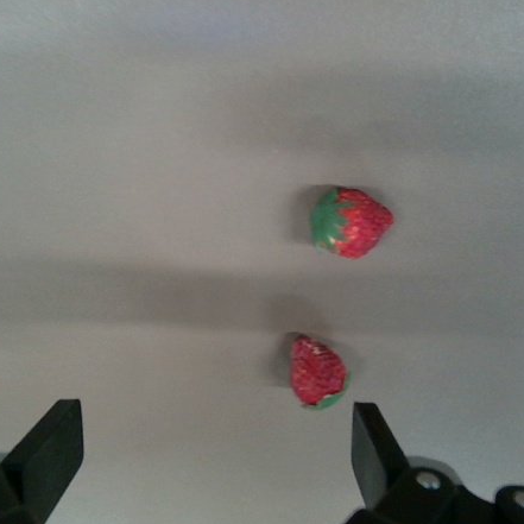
My fingers vs the strawberry at x=348, y=221: how far apart, left to right?
(A) right by 5.1 cm
(B) left by 5.1 cm
A
How far above or below the gripper's pointing line is the strawberry at x=348, y=221 in the wrist camera image?
(A) up by 6.5 cm
(B) down by 6.5 cm
A
From the tips of the fingers, how far forward along the approach axis is the strawberry at x=348, y=221?
(A) 20.4 cm
(B) 3.6 cm
(C) 11.4 cm
(D) 6.4 cm
B
